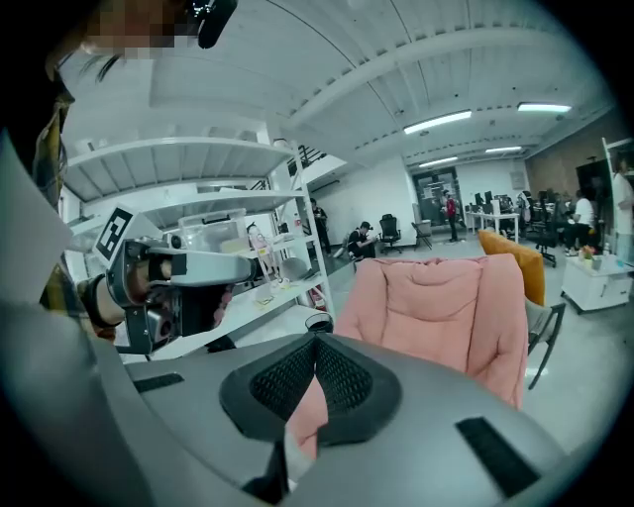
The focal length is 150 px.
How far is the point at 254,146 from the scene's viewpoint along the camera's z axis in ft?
3.195

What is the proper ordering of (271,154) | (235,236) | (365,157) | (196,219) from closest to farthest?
(196,219) < (235,236) < (271,154) < (365,157)

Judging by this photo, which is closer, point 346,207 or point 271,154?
point 271,154

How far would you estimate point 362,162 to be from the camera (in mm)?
3498

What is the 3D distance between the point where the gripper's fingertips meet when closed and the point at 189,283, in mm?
111

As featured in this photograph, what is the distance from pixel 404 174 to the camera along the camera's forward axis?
3380 mm

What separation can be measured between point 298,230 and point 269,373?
1.322 metres

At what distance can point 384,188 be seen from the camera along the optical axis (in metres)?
3.770

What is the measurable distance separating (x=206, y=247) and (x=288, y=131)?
218.7 cm

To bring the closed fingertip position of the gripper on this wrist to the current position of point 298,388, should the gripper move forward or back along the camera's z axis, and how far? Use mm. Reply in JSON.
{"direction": "back", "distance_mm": 22}

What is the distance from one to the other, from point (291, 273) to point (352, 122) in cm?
274.0

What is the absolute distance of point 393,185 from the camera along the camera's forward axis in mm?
3620

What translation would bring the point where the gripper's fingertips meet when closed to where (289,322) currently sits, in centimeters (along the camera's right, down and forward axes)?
(-29.7, 66.4, 142.0)

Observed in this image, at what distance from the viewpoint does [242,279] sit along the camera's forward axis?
0.130m

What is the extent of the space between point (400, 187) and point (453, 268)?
13.265 ft

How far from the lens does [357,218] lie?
4460mm

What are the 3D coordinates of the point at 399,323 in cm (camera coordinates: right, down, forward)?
(32.5, 26.8, 52.4)

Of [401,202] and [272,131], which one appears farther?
[401,202]

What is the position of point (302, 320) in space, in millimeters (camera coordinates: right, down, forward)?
(-163, 690, 1527)

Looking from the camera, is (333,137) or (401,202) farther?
(401,202)

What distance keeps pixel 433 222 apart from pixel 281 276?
4816 millimetres

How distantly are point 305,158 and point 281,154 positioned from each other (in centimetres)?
346.2

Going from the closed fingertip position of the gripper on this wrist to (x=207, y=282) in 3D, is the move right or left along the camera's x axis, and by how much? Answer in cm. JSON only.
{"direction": "left", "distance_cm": 9.1}

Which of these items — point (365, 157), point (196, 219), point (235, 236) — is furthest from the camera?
point (365, 157)

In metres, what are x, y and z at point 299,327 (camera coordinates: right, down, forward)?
(-0.183, 0.717, 1.417)

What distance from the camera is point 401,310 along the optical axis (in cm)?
53.2

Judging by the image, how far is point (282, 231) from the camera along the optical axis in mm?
1548
